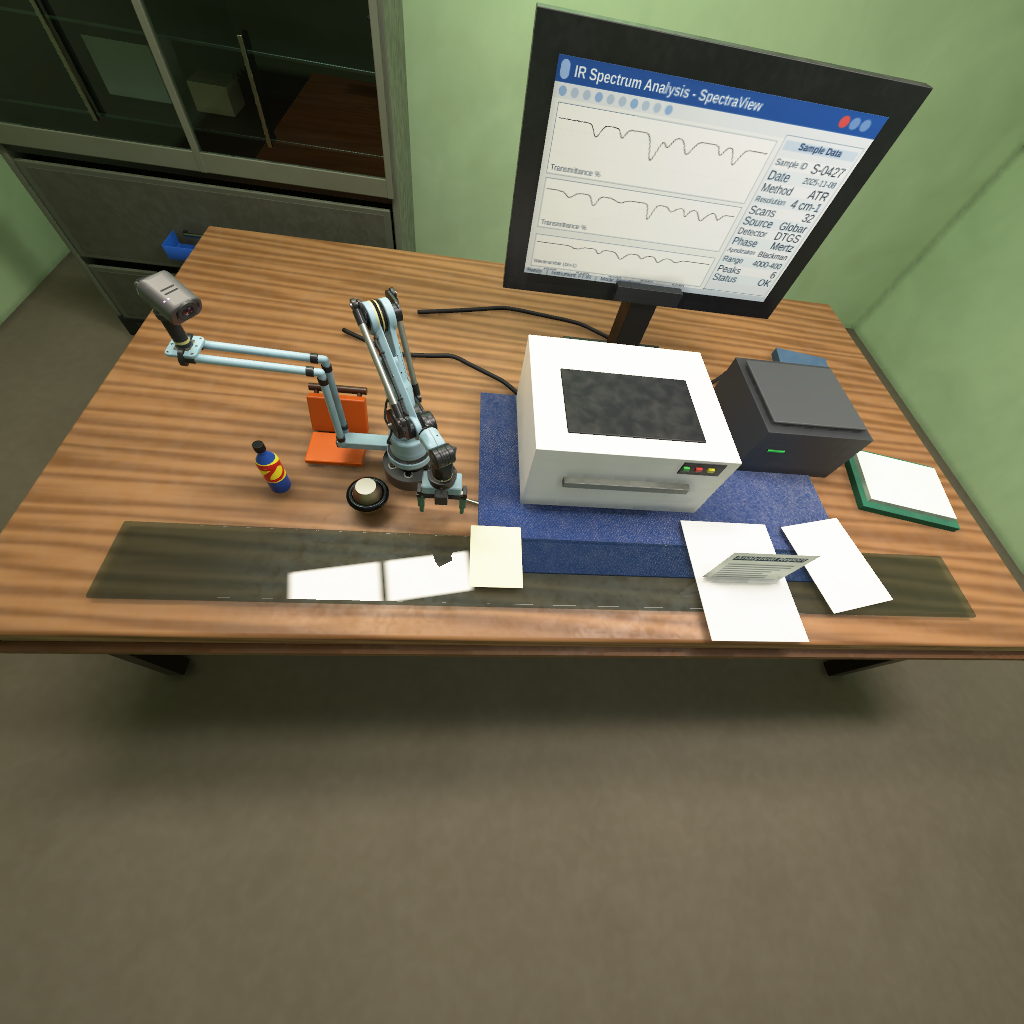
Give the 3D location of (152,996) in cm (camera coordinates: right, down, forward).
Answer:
(-98.1, 132.2, 116.0)

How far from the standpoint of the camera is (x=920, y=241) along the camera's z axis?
2.907 meters

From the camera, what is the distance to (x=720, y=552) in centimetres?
124.4

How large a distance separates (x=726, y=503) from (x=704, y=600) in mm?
378

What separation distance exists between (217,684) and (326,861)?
0.718m

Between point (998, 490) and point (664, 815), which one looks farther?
point (998, 490)

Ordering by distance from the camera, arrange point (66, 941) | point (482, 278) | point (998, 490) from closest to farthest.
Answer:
point (66, 941) < point (482, 278) < point (998, 490)

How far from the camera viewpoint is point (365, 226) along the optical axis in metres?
1.921

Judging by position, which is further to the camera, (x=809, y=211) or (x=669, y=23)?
(x=669, y=23)

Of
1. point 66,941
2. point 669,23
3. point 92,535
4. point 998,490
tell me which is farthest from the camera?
point 998,490

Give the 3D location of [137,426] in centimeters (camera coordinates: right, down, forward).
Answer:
(-107.8, -24.6, 122.4)

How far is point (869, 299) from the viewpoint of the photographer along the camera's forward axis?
3265mm

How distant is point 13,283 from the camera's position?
7.700ft

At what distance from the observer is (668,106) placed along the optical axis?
100.5cm

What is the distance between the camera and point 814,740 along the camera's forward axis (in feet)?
5.740

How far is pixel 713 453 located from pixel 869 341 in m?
3.391

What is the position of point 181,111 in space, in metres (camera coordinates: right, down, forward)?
(-1.220, -1.478, 1.568)

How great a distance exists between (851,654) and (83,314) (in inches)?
154.47

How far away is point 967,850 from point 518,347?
257.1cm

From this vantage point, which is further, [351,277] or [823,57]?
[823,57]

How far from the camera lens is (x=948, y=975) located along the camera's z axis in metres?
1.416

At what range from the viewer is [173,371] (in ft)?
4.414

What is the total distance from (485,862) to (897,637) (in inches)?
56.76
